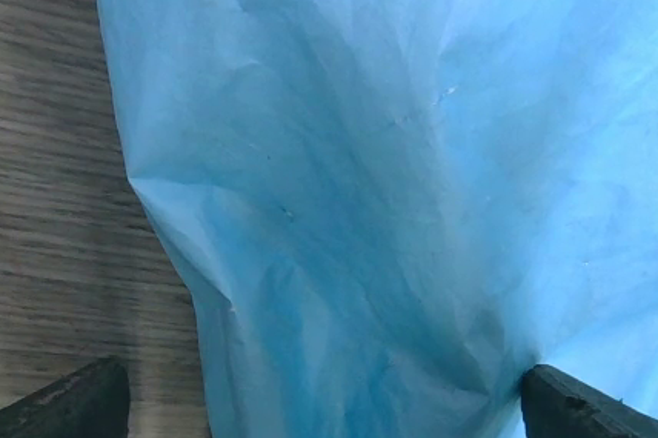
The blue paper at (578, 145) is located 2.9 inches from the end effector's fingertips.
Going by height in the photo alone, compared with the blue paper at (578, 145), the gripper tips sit lower.
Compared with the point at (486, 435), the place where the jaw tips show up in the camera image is higher.
